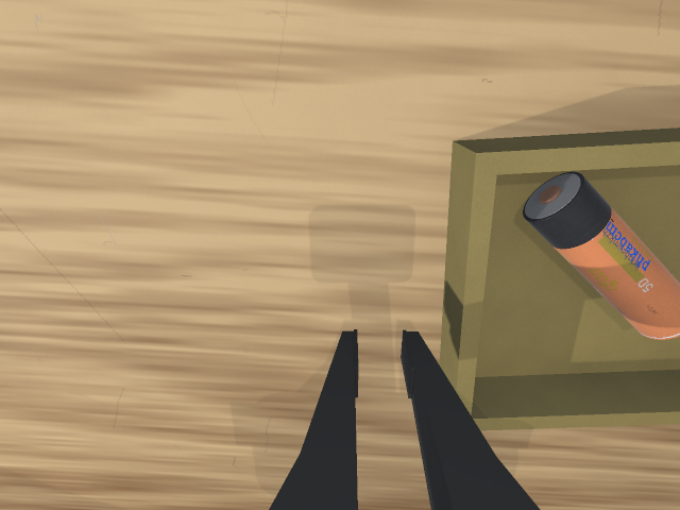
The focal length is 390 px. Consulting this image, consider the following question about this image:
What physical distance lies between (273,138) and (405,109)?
4.6 centimetres

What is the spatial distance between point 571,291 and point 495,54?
0.094 m

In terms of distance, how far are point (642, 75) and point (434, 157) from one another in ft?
0.227

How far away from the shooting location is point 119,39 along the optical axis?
0.121 m

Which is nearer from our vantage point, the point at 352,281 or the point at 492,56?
the point at 492,56

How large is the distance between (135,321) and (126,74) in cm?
9.6

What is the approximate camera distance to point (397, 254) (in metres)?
0.150

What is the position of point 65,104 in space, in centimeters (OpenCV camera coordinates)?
(-9.2, -5.0, 12.9)

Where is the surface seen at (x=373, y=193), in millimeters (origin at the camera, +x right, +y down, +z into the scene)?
(12, -22, 140)

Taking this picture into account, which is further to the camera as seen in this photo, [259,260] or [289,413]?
[289,413]

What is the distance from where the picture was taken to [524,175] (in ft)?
0.440

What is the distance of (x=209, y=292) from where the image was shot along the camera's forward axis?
0.158 meters

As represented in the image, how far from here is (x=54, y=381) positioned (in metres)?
0.178

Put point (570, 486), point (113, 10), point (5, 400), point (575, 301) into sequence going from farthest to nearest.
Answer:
point (570, 486) > point (5, 400) > point (575, 301) > point (113, 10)

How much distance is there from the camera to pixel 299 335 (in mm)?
166

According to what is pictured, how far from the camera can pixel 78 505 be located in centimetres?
21.3

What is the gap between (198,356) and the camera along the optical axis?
17.1 cm
